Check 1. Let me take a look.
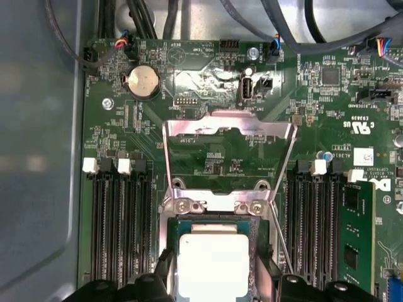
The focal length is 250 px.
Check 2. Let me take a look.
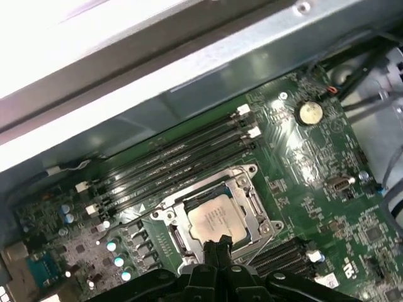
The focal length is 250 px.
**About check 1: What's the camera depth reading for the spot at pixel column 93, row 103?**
about 16.4 centimeters

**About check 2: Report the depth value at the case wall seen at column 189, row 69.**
about 7.1 centimeters

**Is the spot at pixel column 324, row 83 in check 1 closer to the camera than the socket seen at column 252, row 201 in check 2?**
yes

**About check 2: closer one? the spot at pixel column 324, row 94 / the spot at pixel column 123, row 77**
the spot at pixel column 123, row 77

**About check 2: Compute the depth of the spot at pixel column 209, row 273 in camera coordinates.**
about 10.2 centimeters

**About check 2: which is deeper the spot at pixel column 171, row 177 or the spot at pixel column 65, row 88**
the spot at pixel column 171, row 177

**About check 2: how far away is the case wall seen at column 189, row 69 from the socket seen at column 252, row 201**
about 16.7 centimeters

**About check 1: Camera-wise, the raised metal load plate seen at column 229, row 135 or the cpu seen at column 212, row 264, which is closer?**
the cpu

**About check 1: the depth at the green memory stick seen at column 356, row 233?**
about 14.1 centimeters

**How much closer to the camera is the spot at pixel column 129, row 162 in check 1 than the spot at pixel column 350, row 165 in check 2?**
7.6 centimeters

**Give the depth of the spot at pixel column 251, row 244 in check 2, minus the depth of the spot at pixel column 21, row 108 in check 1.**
10.6 centimeters

